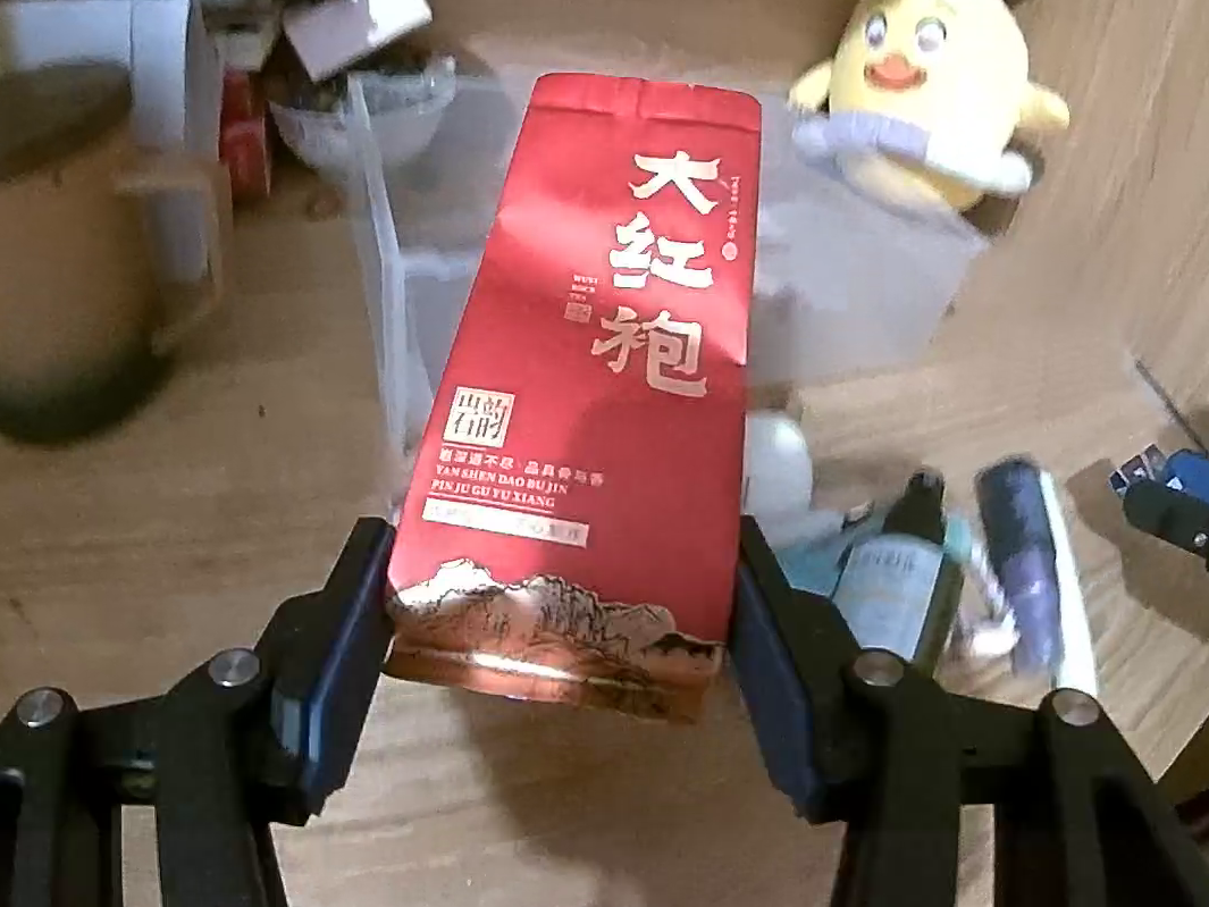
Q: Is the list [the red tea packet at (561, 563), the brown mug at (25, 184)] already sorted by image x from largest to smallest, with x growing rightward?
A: yes
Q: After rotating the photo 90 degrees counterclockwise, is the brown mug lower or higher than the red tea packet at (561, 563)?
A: lower
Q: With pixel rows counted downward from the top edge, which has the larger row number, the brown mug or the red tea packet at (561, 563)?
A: the red tea packet
